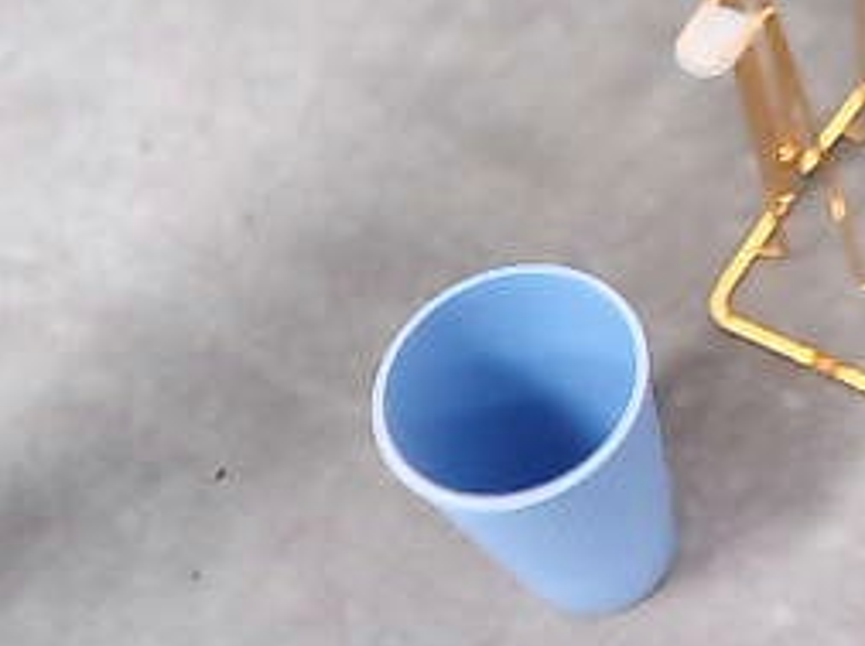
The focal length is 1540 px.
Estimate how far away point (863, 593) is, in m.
0.51
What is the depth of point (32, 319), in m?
0.64
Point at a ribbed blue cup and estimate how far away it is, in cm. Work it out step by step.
Location: (514, 401)
Endpoints: (492, 272), (544, 596)
Apparent span = √((544 − 492)² + (596 − 272)²) = 328 px
Real span ≈ 10.6 cm
Depth = focal length × real span / apparent span = 1540 × 10.6 / 328 = 49.8 cm
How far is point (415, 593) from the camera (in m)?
0.55
